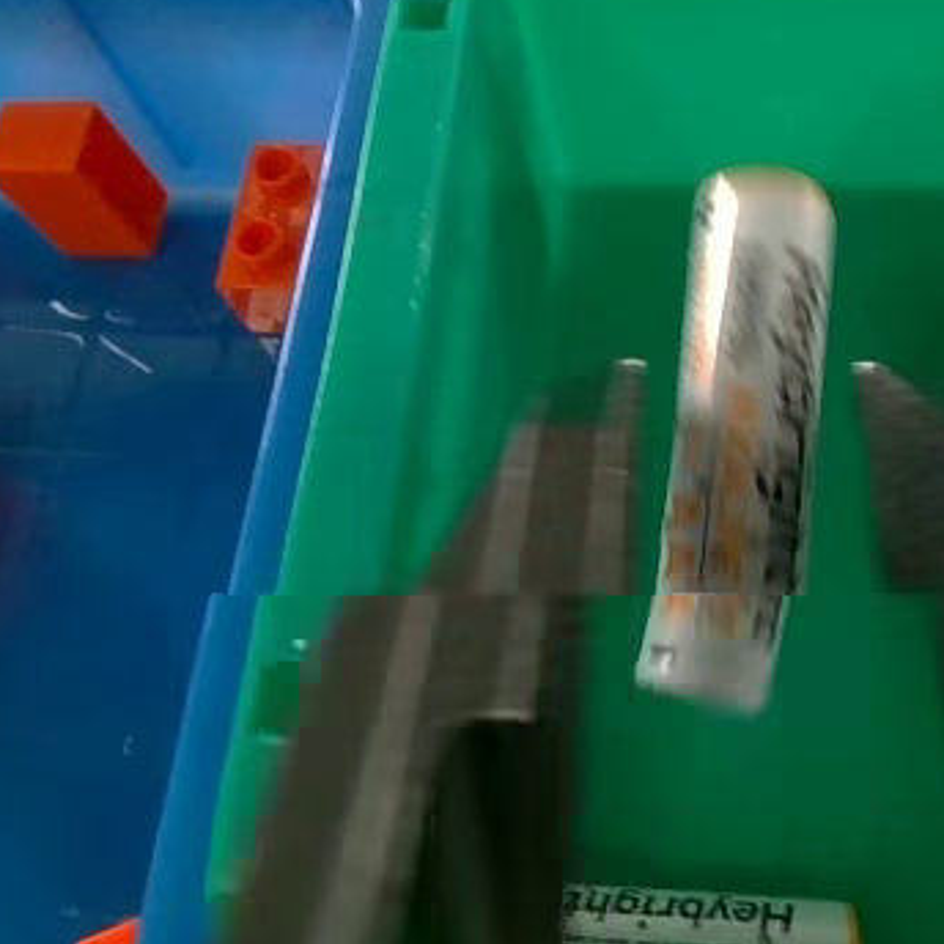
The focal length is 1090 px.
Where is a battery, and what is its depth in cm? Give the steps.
Location: (786, 275)
Opposite edges: (710, 700), (776, 171)
Size in pixels = sqrt((776 - 710)**2 + (700 - 171)**2) = 533 px
Real size ~ 5.8 cm
Distance = focal length * real size / size in pixels = 1090 * 5.8 / 533 = 11.9 cm
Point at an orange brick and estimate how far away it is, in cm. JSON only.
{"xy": [61, 160], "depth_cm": 20.1}
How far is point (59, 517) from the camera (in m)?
0.21
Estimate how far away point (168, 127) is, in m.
0.22
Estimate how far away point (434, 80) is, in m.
0.14
